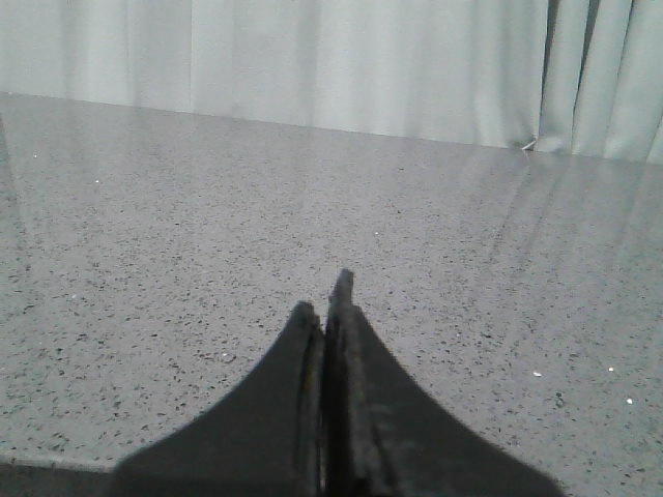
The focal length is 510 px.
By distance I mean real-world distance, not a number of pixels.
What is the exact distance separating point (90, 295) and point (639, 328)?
12.91 inches

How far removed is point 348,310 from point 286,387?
3.5 cm

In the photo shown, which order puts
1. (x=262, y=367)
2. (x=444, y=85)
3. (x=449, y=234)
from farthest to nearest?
(x=444, y=85) → (x=449, y=234) → (x=262, y=367)

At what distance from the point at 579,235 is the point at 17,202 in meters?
0.47

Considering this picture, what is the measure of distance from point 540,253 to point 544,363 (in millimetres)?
157

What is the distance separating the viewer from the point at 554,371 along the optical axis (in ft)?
0.88

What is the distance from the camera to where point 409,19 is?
2.356 ft

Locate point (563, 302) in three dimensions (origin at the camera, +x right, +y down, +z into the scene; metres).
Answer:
(0.152, 0.051, 0.338)

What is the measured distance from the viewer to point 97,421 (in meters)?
0.20

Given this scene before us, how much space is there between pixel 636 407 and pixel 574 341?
5.4 centimetres

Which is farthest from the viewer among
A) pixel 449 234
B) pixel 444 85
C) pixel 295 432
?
pixel 444 85

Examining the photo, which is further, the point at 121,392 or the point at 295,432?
the point at 121,392

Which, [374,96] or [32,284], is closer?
[32,284]

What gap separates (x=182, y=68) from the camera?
0.75 m

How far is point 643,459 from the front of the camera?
0.710 ft

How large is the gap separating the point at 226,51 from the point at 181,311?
0.55 metres

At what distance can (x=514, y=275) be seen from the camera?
0.37m

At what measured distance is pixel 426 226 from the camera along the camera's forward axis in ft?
1.45

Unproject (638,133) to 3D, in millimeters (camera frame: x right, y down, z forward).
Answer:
(463, -140, 774)

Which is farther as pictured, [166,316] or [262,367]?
[166,316]

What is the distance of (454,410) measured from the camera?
0.23m

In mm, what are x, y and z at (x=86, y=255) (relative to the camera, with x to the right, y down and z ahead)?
(-158, 19, 330)

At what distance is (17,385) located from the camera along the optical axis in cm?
21.8
